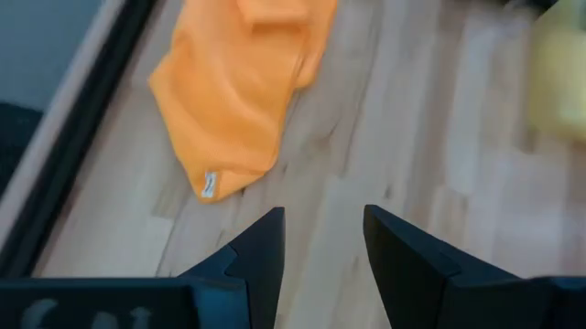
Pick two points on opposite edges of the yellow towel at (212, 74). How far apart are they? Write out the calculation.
Real size ≈ 12.3 cm
Opposite edges: (167, 54), (284, 108)
Apparent size = √((284 − 167)² + (108 − 54)²) = 129 px
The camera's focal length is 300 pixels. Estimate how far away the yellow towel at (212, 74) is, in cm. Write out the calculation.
Depth = focal length × real size / apparent size = 300 × 12.3 / 129 = 28.6 cm
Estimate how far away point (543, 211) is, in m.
0.367
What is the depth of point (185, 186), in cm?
28.7
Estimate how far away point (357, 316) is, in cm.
30.1
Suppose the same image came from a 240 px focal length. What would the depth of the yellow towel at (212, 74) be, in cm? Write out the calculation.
Depth = focal length × real size / apparent size = 240 × 12.3 / 129 = 22.9 cm
